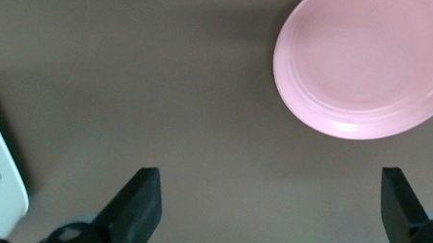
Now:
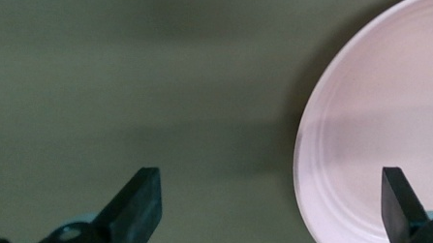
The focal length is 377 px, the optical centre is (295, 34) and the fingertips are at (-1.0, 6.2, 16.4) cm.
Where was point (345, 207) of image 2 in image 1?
[305, 87]
